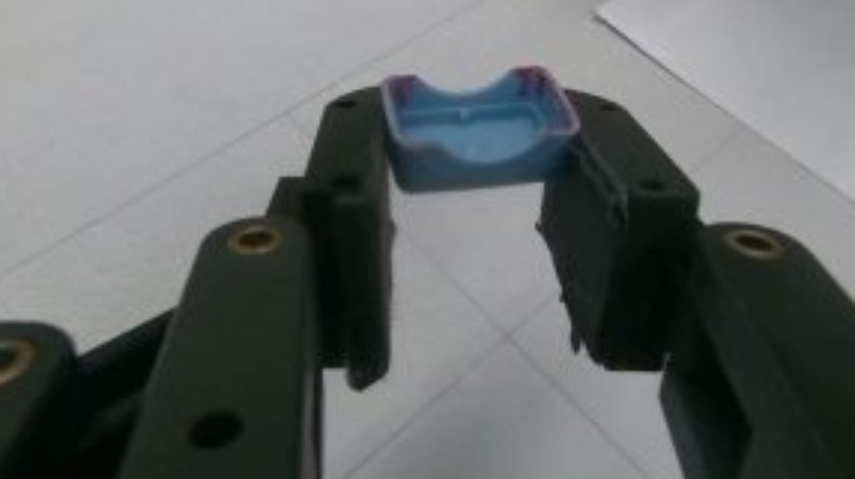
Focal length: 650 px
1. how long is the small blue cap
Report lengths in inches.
1.2
